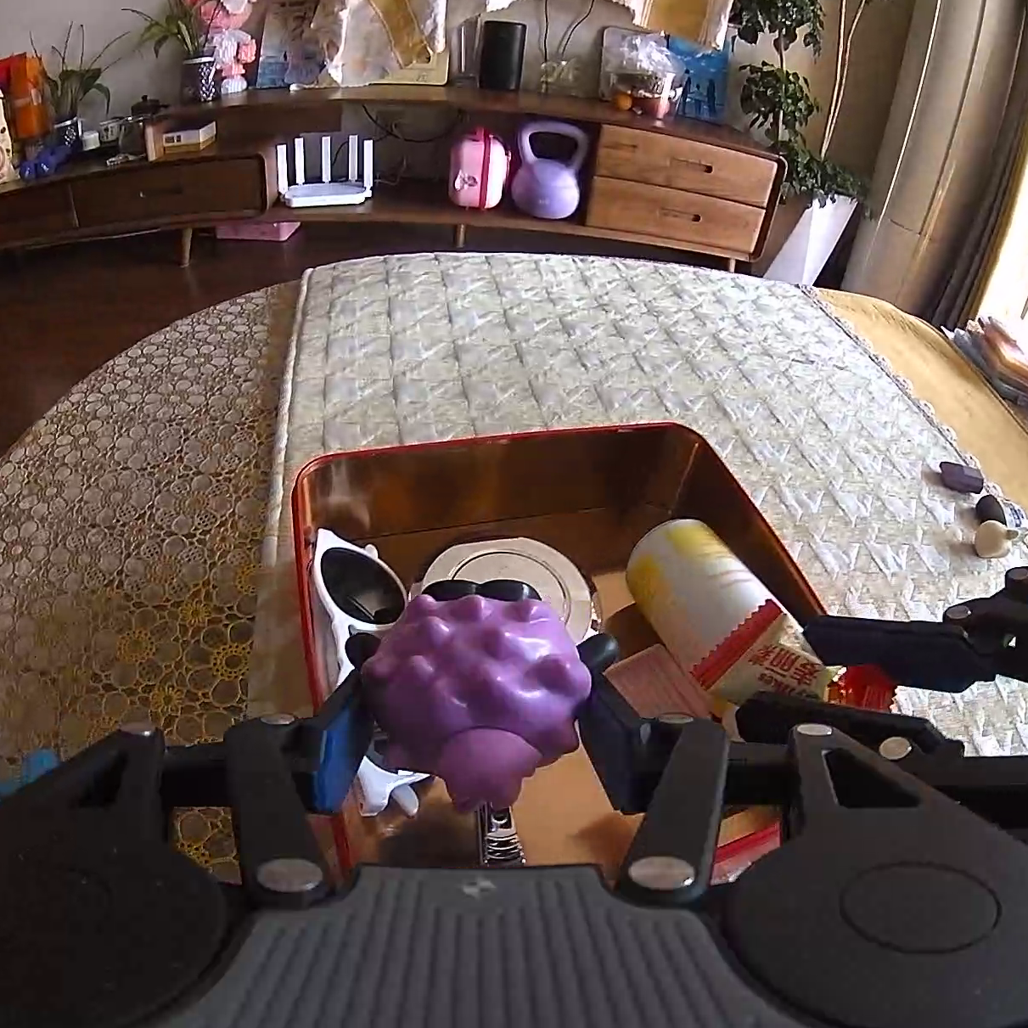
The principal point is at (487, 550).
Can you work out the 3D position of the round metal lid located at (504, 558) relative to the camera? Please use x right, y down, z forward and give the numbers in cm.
1.1, 0.9, 25.7
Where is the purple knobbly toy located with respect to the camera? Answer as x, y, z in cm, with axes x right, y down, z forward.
0.0, 3.0, 12.4
